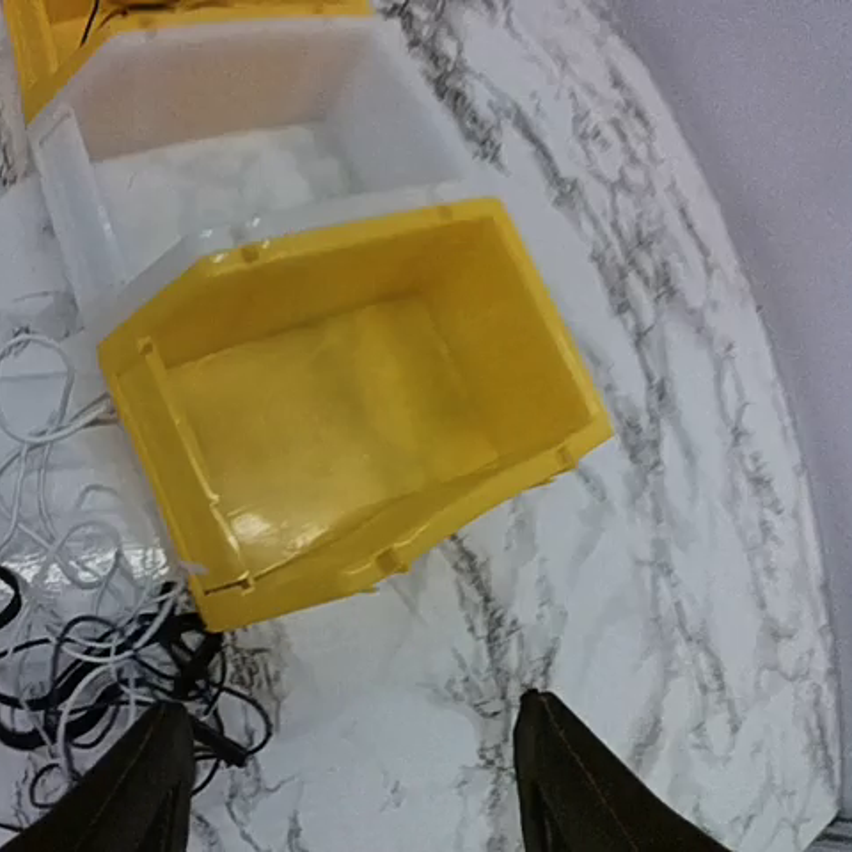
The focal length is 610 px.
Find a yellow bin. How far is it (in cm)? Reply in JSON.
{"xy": [336, 391], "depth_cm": 28.8}
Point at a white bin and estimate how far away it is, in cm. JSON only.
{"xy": [201, 137], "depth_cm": 29.8}
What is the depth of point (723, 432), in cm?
40.2
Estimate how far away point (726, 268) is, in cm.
46.9
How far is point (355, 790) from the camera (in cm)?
24.2
